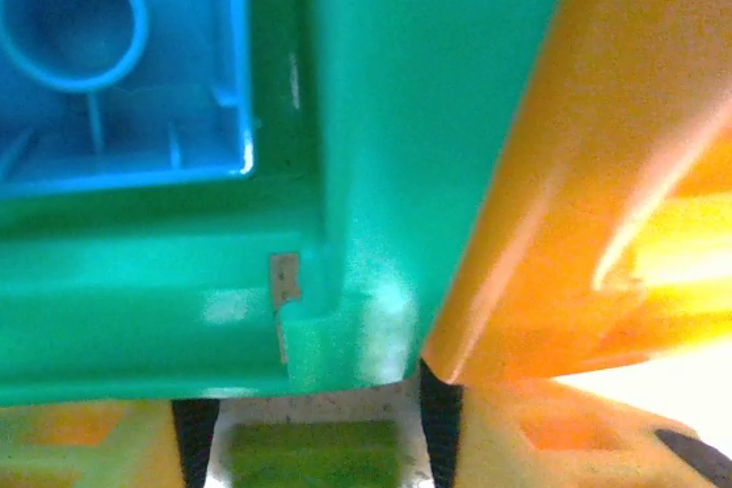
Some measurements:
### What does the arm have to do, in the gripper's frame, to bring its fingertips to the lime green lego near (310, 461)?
Left: 1mm / down: 12mm / back: 9mm.

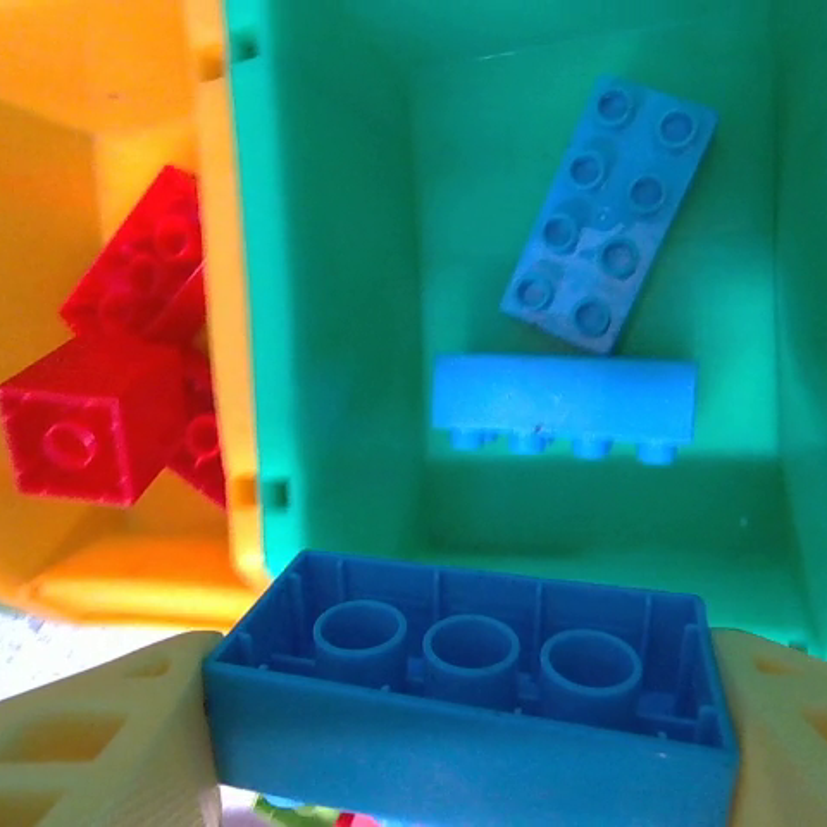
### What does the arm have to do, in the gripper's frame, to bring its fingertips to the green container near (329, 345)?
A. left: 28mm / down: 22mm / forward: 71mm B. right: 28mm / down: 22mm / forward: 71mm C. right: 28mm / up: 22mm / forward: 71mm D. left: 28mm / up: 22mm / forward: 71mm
D

